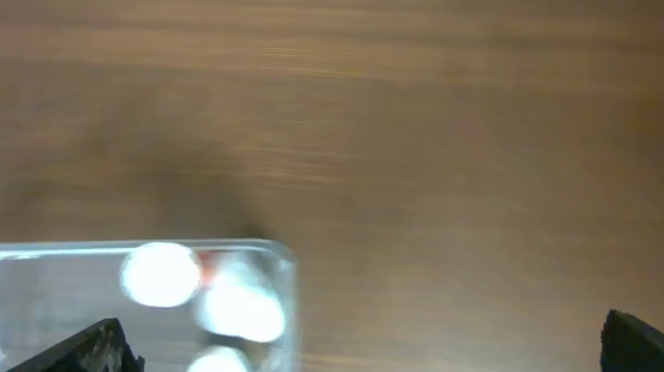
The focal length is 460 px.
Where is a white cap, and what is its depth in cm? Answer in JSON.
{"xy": [161, 268], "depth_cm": 25.2}
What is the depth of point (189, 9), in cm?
41.3
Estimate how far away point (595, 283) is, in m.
0.41
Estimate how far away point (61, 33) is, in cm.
40.4
